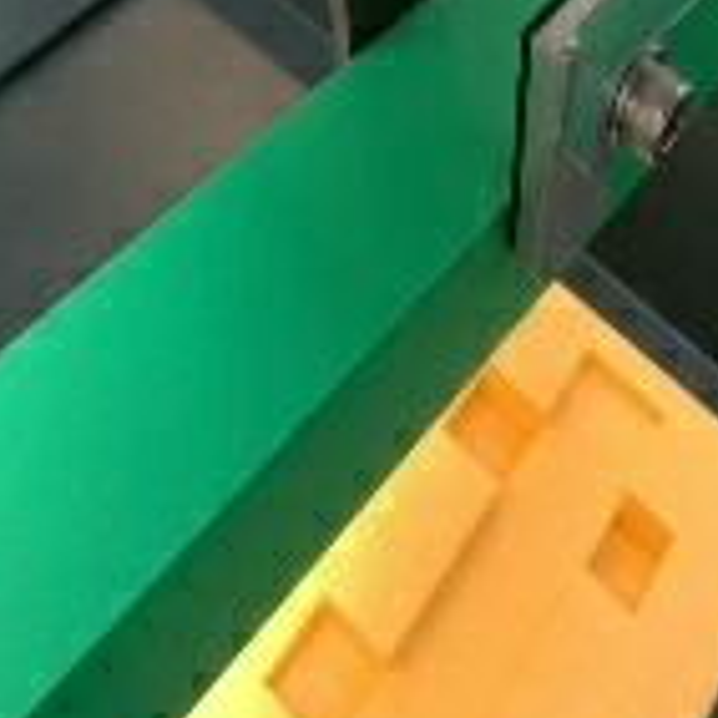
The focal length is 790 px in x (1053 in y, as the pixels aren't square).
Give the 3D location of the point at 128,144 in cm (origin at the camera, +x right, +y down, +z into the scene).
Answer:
(-13.4, -9.5, 46.9)

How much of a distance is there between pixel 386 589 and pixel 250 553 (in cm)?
19.4

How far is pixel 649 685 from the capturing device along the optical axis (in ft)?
0.928

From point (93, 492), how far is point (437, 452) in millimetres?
229

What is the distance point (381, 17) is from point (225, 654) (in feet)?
0.290

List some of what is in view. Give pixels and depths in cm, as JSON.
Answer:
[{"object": "board", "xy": [548, 624], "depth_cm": 30.2}]

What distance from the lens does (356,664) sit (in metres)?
0.311

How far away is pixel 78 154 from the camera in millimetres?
467

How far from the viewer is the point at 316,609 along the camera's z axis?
1.012 feet

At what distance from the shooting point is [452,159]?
0.132 m

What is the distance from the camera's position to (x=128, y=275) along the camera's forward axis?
122 millimetres

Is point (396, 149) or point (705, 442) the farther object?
point (705, 442)

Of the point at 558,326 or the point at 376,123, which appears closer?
the point at 376,123

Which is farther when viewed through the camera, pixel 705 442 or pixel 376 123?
pixel 705 442

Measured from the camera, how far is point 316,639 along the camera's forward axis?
1.034 ft

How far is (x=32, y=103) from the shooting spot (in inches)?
19.06

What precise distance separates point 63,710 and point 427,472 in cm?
23.1

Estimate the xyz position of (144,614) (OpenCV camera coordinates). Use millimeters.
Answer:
(-26, 24, 101)
